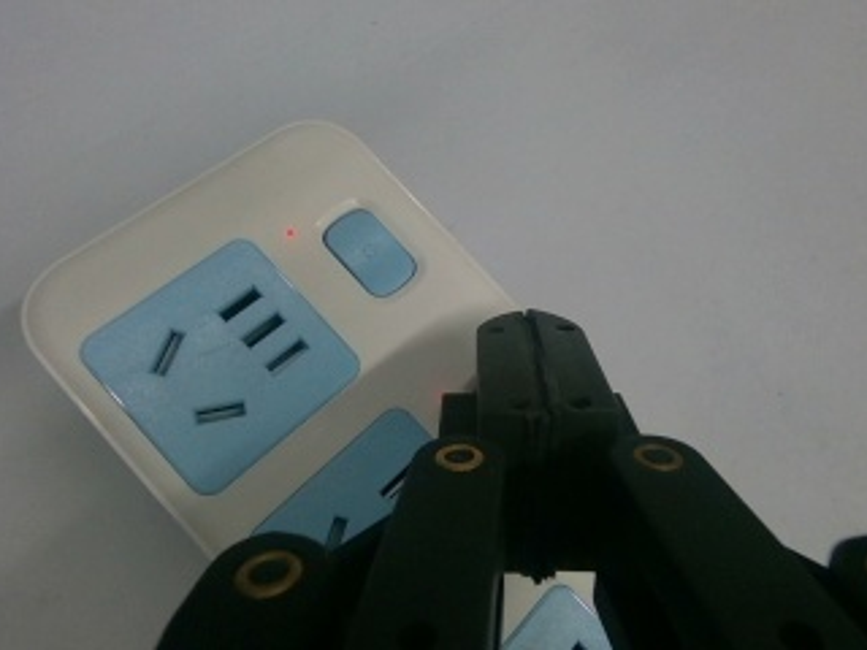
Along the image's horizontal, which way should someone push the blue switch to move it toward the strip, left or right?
left

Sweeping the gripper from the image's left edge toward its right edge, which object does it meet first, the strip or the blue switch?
the strip

